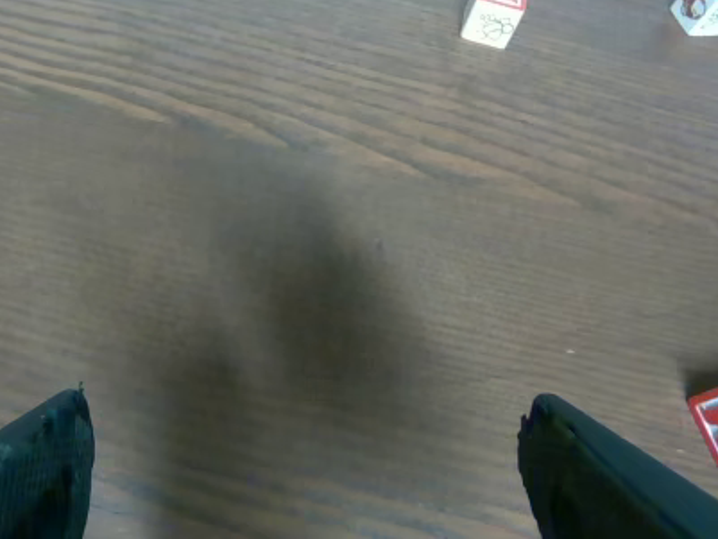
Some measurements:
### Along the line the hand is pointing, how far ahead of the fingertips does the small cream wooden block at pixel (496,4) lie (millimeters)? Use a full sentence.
The remaining forward travel before the fingers are even with the small cream wooden block at pixel (496,4) is 295 mm.

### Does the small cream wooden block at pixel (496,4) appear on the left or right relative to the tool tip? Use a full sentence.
To line up with the small cream wooden block at pixel (496,4), the gripper must shift right.

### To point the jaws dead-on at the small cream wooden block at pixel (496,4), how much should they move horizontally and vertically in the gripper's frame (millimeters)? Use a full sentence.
The alignment correction needed for the small cream wooden block at pixel (496,4) in the gripper's frame is 112 mm right and 34 mm up.

